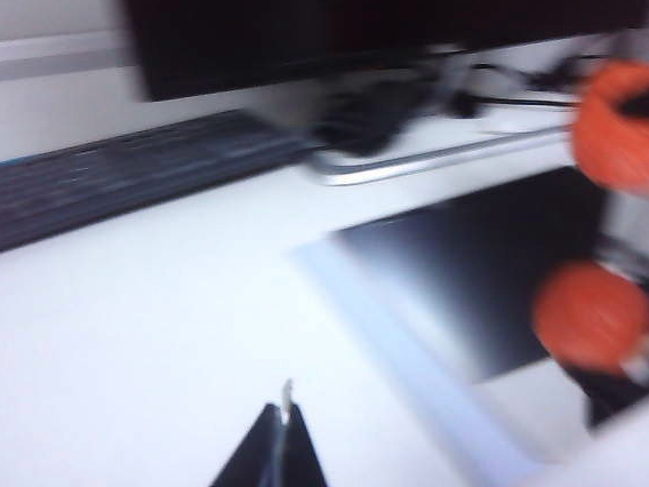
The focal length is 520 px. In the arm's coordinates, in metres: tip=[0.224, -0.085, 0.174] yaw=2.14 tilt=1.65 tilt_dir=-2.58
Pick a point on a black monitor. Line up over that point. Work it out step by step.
Black monitor: at (230, 13)
Going straight down, the gripper lands: below the image
Error right in the image ~ -0.071 m
Error up in the image ~ 0.348 m
Image right, in the arm's axes = (cos(yaw), sin(yaw)) = (cos(2.14), sin(2.14)) = (-0.539, 0.842)
Image up, in the arm's axes = (-sin(yaw), cos(yaw)) = (-0.842, -0.539)
Move = error right * image right + error up * image up = -0.071 * (-0.539, 0.842) + 0.348 * (-0.842, -0.539) = (-0.255, -0.247) m
Goal = tip + move = (0.224, -0.085) + (-0.255, -0.247) = (-0.031, -0.332) m
Distance to move = sqrt((-0.255)**2 + (-0.247)**2) = 0.355 m
Lined up to begin with (within 0.02 m)? 0.355 >= 0.02, so no
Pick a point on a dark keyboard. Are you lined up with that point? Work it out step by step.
Dark keyboard: at (19, 201)
Going straight down, the gripper lands: below the image
Error right in the image ~ -0.223 m
Error up in the image ~ 0.272 m
Image right, in the arm's axes = (cos(yaw), sin(yaw)) = (cos(2.14), sin(2.14)) = (-0.539, 0.842)
Image up, in the arm's axes = (-sin(yaw), cos(yaw)) = (-0.842, -0.539)
Move = error right * image right + error up * image up = -0.223 * (-0.539, 0.842) + 0.272 * (-0.842, -0.539) = (-0.109, -0.334) m
Goal = tip + move = (0.224, -0.085) + (-0.109, -0.334) = (0.115, -0.419) m
Distance to move = sqrt((-0.109)**2 + (-0.334)**2) = 0.351 m
Lined up (within 0.02 m)? 0.351 >= 0.02, so no
